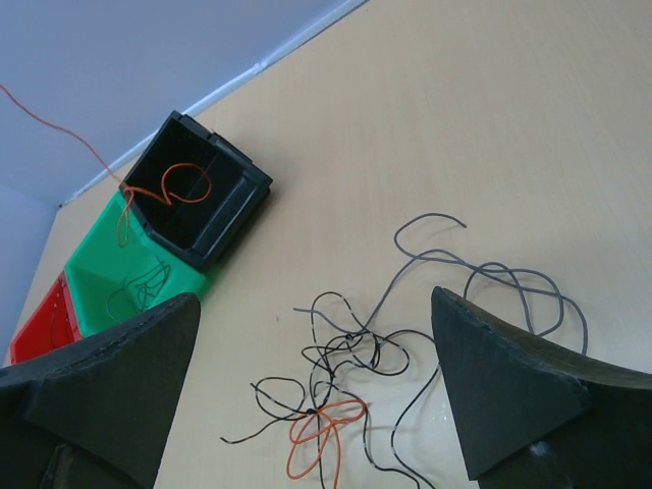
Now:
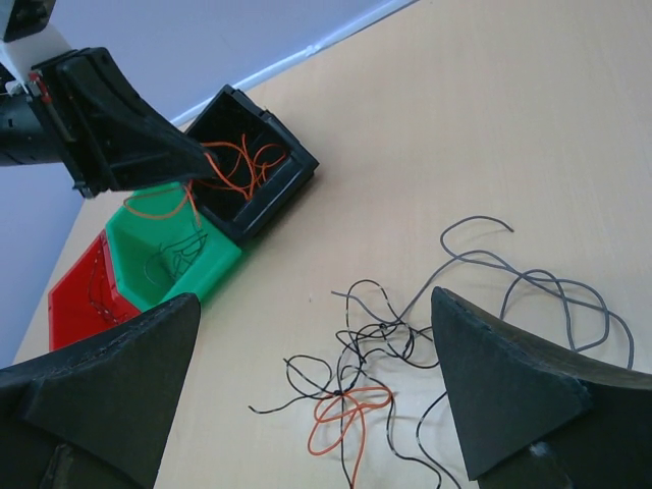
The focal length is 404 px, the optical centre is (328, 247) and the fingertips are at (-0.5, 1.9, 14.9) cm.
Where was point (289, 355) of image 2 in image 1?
[257, 379]
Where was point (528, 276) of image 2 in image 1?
[483, 269]
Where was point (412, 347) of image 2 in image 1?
[378, 356]
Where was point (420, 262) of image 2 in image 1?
[379, 267]
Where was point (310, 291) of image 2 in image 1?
[276, 311]
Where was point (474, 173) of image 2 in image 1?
[422, 172]
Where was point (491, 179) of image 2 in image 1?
[439, 176]
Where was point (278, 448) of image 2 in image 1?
[257, 477]
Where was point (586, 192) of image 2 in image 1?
[528, 178]
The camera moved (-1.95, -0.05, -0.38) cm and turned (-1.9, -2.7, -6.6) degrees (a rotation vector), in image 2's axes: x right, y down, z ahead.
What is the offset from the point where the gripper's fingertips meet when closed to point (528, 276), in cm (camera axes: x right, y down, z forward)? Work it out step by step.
Same point in image 1: (483, 269)
Lens distortion: small
Corrected for the turn = (483, 269) rotated by (1.9, 2.7, 6.6) degrees = (502, 275)
Disparity in x = 502 - 528 = -26 px
Pixels from centre = 502 - 328 = 174 px
Depth = (focal length * move right - pixels from centre * move ahead) / disparity = (404 * (-1.95) - 174 * (-0.38)) / (-26) = (-787.8 - (-66.12)) / (-26) = -721.68 / (-26) = 27.8 cm
Right of the camera = (x - centre x) * depth / focal length = (528 - 328) * 27.8 / 404 = 13.8 cm
Down from the camera = (y - centre y) * depth / focal length = (276 - 247) * 27.8 / 404 = 2.0 cm
Offset = (right, down, depth) - fingertips = (13.8, 2.0, 27.8) - (-0.5, 1.9, 14.9) = (14.3, 0.1, 12.9) cm
Would closing now pinch that exact spot? no
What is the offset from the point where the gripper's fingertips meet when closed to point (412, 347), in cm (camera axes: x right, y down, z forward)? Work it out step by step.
Same point in image 1: (378, 356)
Lens distortion: small
Corrected for the turn = (378, 356) rotated by (1.9, 2.7, 6.6) degrees = (385, 348)
Disparity in x = 385 - 412 = -27 px
Pixels from centre = 385 - 328 = 57 px
Depth = (focal length * move right - pixels from centre * move ahead) / disparity = (404 * (-1.95) - 57 * (-0.38)) / (-27) = (-787.8 - (-21.66)) / (-27) = -766.14 / (-27) = 28.4 cm
Right of the camera = (x - centre x) * depth / focal length = (412 - 328) * 28.4 / 404 = 5.9 cm
Down from the camera = (y - centre y) * depth / focal length = (347 - 247) * 28.4 / 404 = 7.0 cm
Offset = (right, down, depth) - fingertips = (5.9, 7.0, 28.4) - (-0.5, 1.9, 14.9) = (6.4, 5.1, 13.5) cm
Would closing now pinch that exact spot? no
